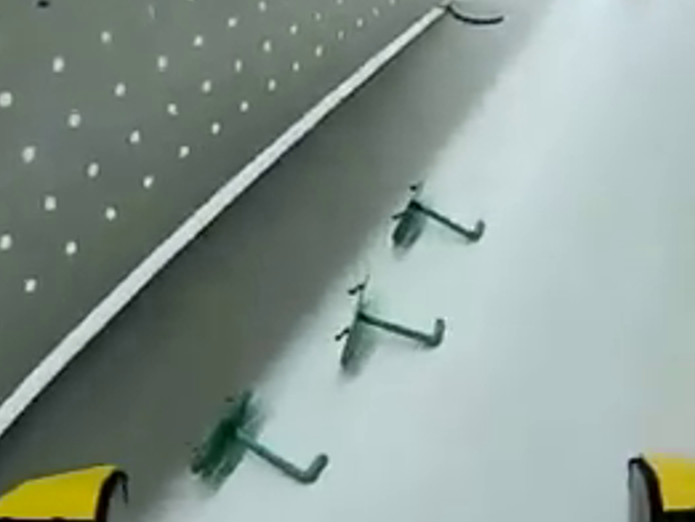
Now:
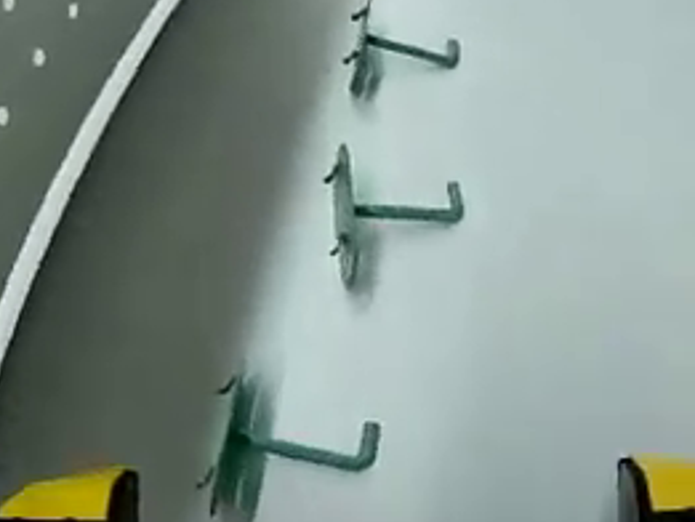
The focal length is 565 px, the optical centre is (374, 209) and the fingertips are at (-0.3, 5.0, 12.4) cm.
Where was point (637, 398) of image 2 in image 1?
[535, 497]
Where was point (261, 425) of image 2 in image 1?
[251, 430]
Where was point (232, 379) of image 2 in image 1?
[239, 395]
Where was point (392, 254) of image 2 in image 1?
[380, 355]
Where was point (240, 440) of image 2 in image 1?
[232, 435]
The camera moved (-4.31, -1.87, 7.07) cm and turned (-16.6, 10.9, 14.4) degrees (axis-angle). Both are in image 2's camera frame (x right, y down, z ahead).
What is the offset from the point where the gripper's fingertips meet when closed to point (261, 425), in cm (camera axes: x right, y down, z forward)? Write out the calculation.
Same point in image 1: (251, 430)
Lens distortion: too large to triangulate
Depth ≈ 15.3 cm
Right of the camera ≈ -3.3 cm
Down from the camera ≈ 6.2 cm
From the fingertips = (right, down, depth) - fingertips = (-3.3, 6.2, 15.3) - (-0.3, 5.0, 12.4) = (-3.0, 1.2, 2.9) cm
Would closing now pinch that exact spot? no
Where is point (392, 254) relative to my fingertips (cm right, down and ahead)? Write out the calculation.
Same point in image 1: (380, 355)
Lens distortion: small
Without the rotation = (380, 355) rotated by (16.6, -10.9, -14.4) degrees = (289, 198)
Shift in x = 289 - 392 = -103 px
Pixels from centre = 289 - 374 = -85 px
Depth = (focal length × move right - pixels from centre × move ahead) / shift = (565 × (-4.31) - (-85) × 7.07) / (-103) = (-2435.15 - (-600.95)) / (-103) = -1834.2 / (-103) = 17.8 cm
Right of the camera = (x - centre x) × depth / focal length = (392 - 374) × 17.8 / 565 = 0.6 cm
Down from the camera = (y - centre y) × depth / focal length = (254 - 209) × 17.8 / 565 = 1.4 cm
From the fingertips = (right, down, depth) - fingertips = (0.6, 1.4, 17.8) - (-0.3, 5.0, 12.4) = (0.9, -3.6, 5.4) cm
Would closing now pinch that exact spot? no
